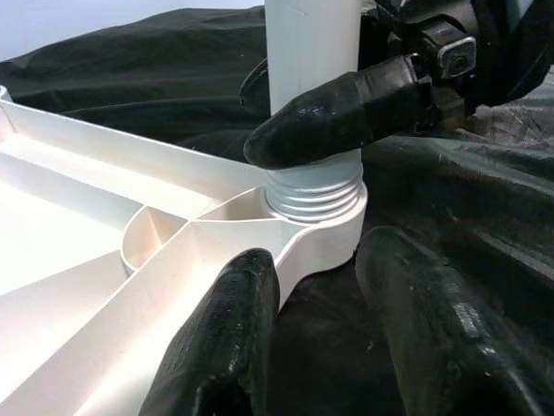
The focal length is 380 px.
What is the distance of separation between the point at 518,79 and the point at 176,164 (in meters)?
0.167

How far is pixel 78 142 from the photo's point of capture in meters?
0.252

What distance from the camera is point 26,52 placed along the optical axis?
433 mm

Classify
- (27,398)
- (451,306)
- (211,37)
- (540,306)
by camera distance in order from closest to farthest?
(451,306), (27,398), (540,306), (211,37)

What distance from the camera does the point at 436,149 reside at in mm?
231

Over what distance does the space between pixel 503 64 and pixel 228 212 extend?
0.404 feet

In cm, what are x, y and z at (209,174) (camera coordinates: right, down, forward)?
(-3.7, -1.8, 20.7)

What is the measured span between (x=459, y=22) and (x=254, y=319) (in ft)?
0.406

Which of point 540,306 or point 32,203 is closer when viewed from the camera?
point 540,306

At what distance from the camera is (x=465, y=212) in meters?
0.197

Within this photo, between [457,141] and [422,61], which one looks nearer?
[422,61]

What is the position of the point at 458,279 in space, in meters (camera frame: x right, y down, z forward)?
(0.033, 0.013, 0.068)

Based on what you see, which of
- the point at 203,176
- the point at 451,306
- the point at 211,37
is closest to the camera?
the point at 451,306

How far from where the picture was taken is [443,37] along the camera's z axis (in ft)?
0.405

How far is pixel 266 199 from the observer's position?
0.569ft

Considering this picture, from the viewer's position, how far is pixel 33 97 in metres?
0.337

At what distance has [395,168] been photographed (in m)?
0.227

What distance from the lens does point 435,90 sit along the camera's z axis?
5.08 inches

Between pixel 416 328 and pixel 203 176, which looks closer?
pixel 416 328

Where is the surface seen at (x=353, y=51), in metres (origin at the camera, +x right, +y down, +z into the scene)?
(0.027, -0.055, 0.133)

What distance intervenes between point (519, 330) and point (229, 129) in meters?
0.211

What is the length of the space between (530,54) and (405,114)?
0.152 ft

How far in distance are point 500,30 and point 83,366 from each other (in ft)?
0.607
